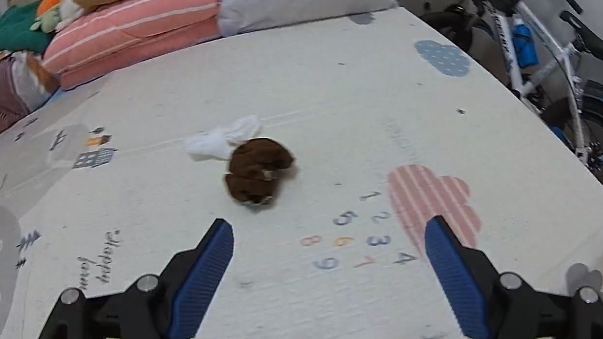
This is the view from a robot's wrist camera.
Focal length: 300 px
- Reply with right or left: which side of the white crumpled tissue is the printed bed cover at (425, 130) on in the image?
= right
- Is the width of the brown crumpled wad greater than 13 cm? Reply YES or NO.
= NO.
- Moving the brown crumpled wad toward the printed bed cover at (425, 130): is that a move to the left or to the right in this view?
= right
